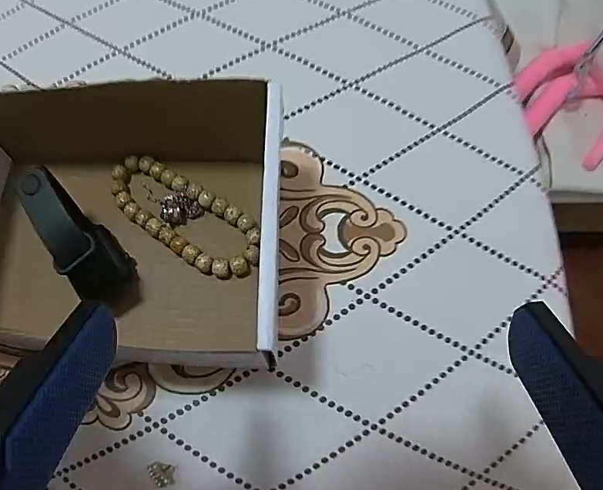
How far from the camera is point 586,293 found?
26.52 inches

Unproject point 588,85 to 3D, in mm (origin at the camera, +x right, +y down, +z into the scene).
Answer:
(426, -221, 579)

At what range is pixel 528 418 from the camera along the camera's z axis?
215 millimetres

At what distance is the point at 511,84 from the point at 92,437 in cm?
32.9

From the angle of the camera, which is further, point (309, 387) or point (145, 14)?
point (145, 14)

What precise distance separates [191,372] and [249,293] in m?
0.049

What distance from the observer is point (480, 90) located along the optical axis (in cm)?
28.2

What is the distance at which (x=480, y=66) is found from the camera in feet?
0.950

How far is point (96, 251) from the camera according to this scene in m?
0.198

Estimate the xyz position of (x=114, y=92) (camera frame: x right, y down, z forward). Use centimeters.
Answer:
(-8.8, -6.8, 20.0)

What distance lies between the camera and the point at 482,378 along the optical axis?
0.731 ft

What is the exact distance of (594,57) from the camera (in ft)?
1.839

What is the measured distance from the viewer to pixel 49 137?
23.1 centimetres

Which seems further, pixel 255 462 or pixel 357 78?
pixel 357 78

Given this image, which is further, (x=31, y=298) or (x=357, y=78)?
(x=357, y=78)

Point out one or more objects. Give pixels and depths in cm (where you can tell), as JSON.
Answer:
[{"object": "small charm", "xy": [162, 474], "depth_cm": 20.3}, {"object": "wooden bead bracelet", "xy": [192, 216]}, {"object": "black wristband", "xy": [69, 228], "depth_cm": 19.2}]

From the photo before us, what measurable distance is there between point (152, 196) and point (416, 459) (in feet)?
0.631

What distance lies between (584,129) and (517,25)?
193 mm
